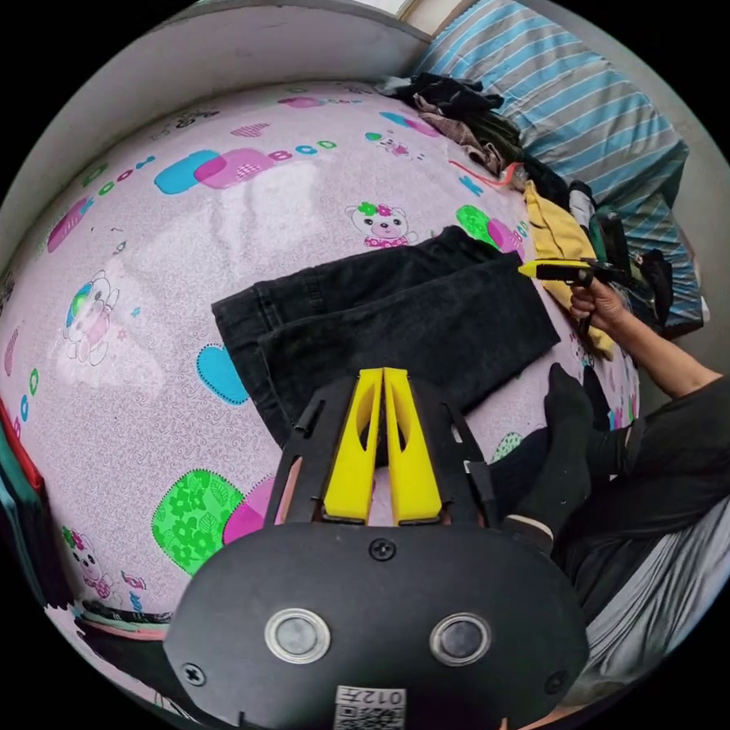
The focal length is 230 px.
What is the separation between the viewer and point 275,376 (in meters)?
0.227

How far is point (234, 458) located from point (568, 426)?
1.653ft

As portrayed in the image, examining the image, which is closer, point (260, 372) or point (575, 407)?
point (260, 372)

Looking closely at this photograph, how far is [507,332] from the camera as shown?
35.4 centimetres

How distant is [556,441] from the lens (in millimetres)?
312

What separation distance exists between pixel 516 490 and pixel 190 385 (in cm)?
45.7

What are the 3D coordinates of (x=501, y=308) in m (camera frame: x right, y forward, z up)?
(0.243, 0.365, 0.103)

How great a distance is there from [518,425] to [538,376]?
5.08 inches

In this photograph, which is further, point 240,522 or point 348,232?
point 348,232

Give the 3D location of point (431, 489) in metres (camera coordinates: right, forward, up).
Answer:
(0.021, 0.065, -0.039)

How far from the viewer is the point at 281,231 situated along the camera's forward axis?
301 millimetres

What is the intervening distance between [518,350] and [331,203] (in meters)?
0.411

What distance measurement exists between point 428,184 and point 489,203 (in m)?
0.229

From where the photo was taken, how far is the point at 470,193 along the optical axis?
50.3cm

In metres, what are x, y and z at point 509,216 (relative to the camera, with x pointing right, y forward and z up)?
(0.444, 0.551, 0.472)

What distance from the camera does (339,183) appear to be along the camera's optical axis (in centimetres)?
36.1

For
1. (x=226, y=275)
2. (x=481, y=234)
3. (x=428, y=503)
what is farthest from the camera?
(x=481, y=234)

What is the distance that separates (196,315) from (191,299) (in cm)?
2.5

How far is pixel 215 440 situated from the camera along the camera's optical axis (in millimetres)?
216

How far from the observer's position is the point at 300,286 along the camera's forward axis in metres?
0.256

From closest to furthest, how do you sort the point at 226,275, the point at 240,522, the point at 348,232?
the point at 240,522, the point at 226,275, the point at 348,232

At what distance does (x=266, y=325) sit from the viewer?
0.232 metres

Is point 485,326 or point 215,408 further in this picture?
point 485,326
